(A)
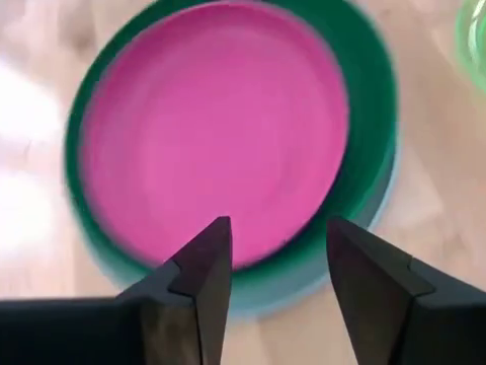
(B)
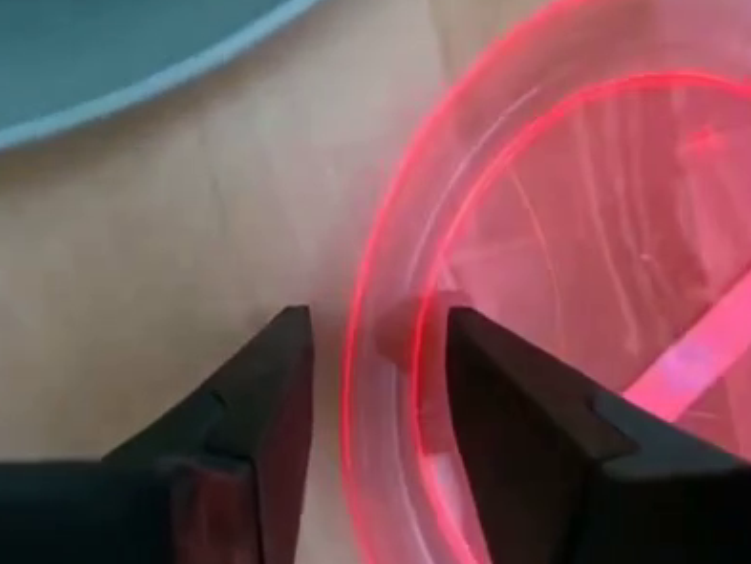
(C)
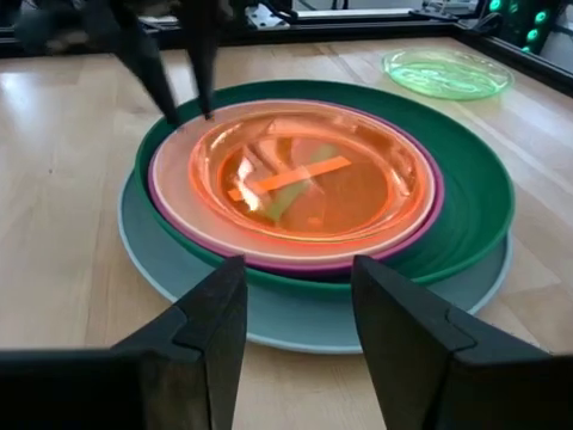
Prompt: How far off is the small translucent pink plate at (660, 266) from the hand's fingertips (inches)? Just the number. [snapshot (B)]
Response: 2.6

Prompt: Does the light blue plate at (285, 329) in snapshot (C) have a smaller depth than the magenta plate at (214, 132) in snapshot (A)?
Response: yes

